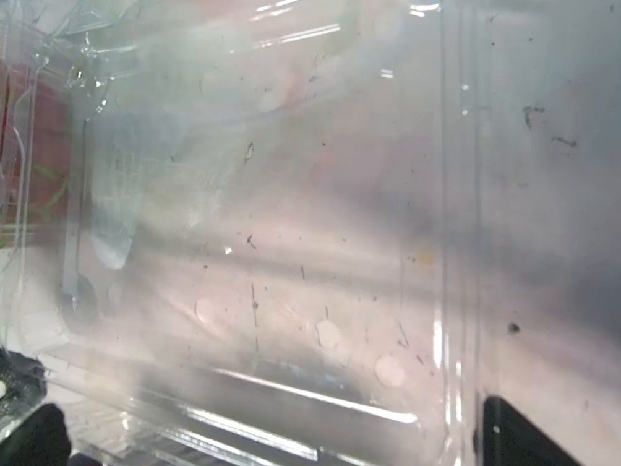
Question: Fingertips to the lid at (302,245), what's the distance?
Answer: 0.082 metres

